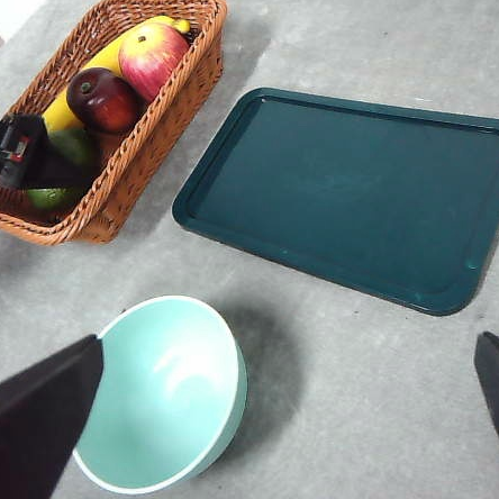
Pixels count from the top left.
Question: what is distance of the smooth teal bowl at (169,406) to the camera
a) 0.180 m
b) 0.362 m
Answer: b)

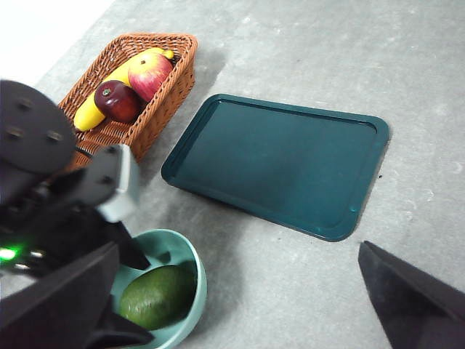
Question: what is distance of the dark green tray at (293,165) to the camera
a) 0.193 m
b) 0.395 m
c) 0.095 m
Answer: b)

